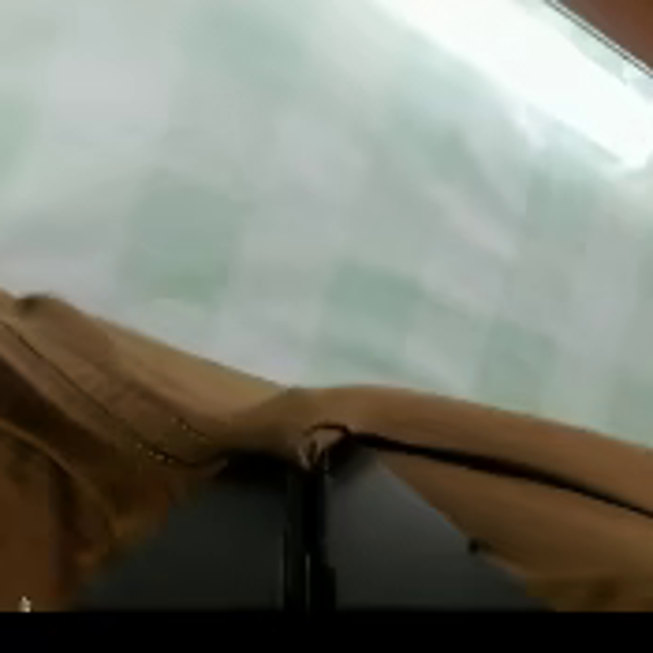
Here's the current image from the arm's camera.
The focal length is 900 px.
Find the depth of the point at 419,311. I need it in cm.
34.3 centimetres.
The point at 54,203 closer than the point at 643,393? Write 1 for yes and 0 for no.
1
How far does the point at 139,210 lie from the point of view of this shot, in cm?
28.4 centimetres.
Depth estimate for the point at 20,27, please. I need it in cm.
26.4 centimetres.
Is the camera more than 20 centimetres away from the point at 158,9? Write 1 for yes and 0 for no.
1
